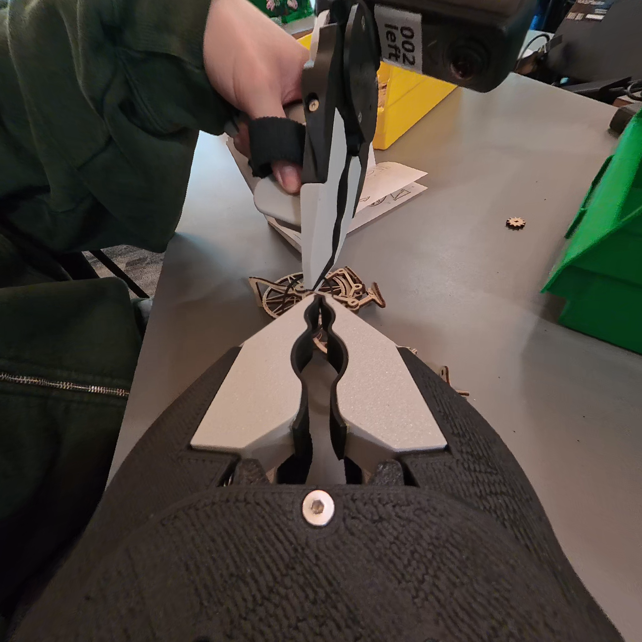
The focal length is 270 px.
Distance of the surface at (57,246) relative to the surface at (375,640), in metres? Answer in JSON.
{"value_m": 0.390}
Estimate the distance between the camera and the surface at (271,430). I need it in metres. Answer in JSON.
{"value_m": 0.068}
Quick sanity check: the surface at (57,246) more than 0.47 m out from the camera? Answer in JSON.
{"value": false}
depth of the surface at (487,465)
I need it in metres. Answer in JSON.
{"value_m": 0.061}
